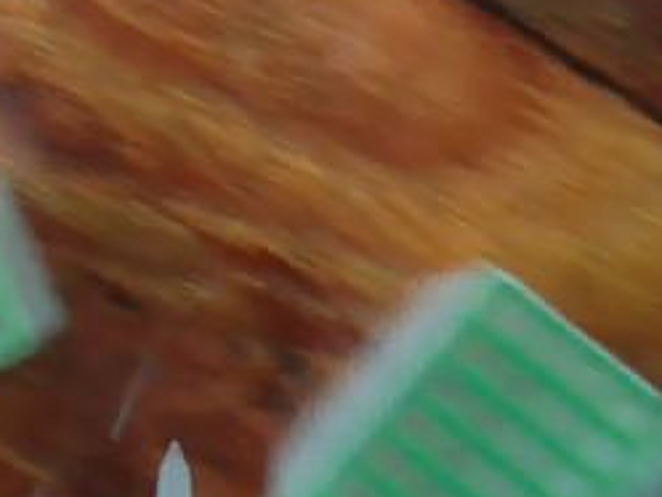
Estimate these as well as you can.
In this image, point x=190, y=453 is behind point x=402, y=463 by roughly 4.9 inches.
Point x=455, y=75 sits 22.7 inches from the camera.
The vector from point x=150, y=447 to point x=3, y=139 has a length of 6.4 inches.
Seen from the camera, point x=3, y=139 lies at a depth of 22.1 inches.
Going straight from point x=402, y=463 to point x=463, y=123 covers 7.7 inches.
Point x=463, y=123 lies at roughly 22.8 inches from the camera.
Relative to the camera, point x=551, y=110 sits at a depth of 22.9 inches.
